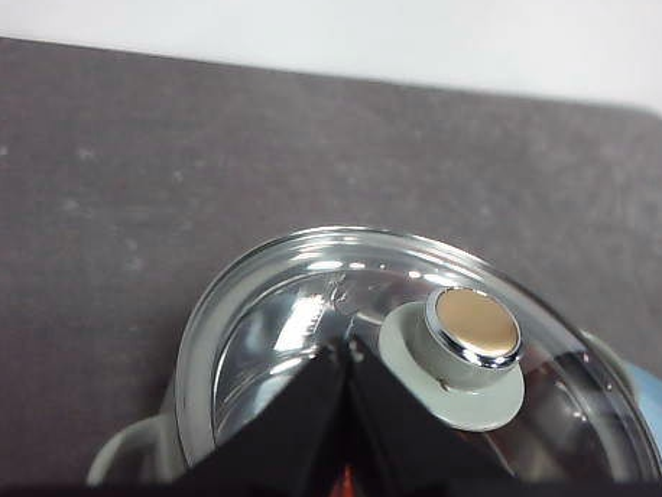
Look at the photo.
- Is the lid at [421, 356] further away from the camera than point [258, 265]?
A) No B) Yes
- A
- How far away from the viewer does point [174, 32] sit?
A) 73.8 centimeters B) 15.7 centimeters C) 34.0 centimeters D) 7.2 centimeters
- A
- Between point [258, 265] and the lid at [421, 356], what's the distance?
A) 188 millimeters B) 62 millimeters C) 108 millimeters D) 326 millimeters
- C
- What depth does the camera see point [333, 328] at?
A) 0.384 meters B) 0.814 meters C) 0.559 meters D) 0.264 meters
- A
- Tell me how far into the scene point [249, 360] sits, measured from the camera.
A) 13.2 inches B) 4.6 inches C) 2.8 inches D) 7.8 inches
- A
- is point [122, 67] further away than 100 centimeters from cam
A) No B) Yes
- A
